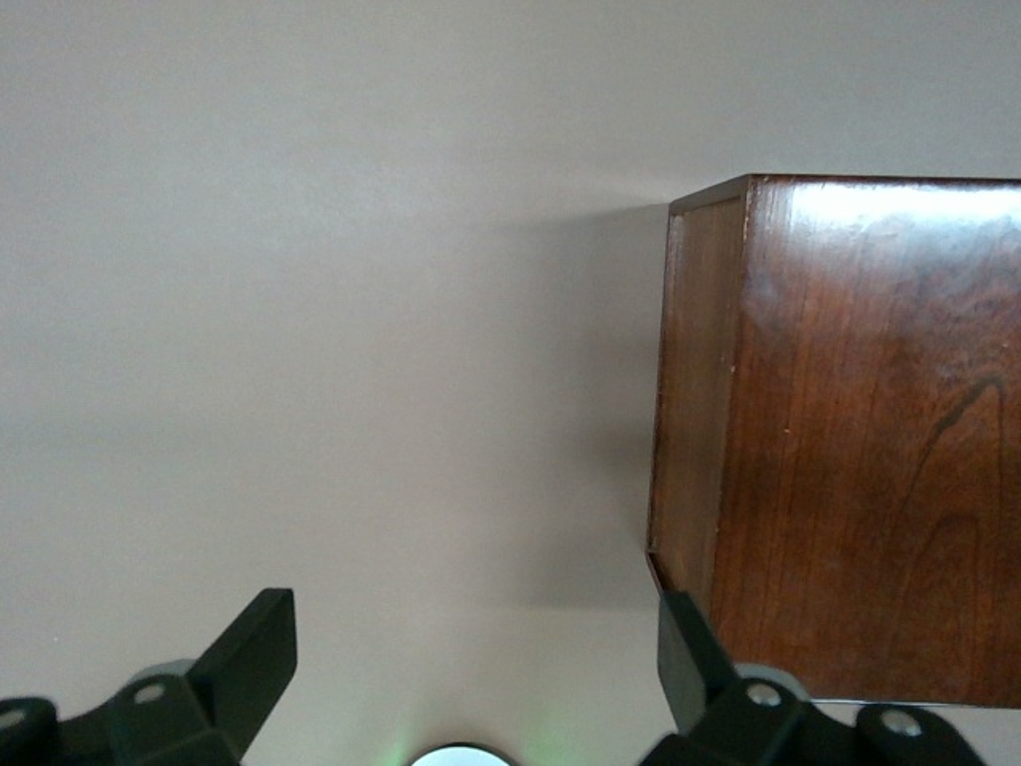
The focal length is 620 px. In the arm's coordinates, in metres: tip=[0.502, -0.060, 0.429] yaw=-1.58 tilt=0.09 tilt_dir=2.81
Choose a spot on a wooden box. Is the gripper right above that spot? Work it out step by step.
Wooden box: at (835, 511)
Where the gripper would land: (518, 374)
Gap right in the picture ~ 0.207 m
Gap up in the picture ~ -0.059 m
Picture right, in the arm's axes = (cos(yaw), sin(yaw)) = (cos(-1.58), sin(-1.58)) = (-0.009, -1.000)
Picture up, in the arm's axes = (-sin(yaw), cos(yaw)) = (1.000, -0.009)
Move = gap right * picture right + gap up * picture up = 0.207 * (-0.009, -1.000) + (-0.059) * (1.000, -0.009) = (-0.061, -0.206) m
New position = tip + move = (0.502, -0.060) + (-0.061, -0.206) = (0.441, -0.266) m
Length of the move = sqrt((-0.061)**2 + (-0.206)**2) = 0.215 m
Lined up (within 0.02 m)? 0.215 >= 0.02, so no
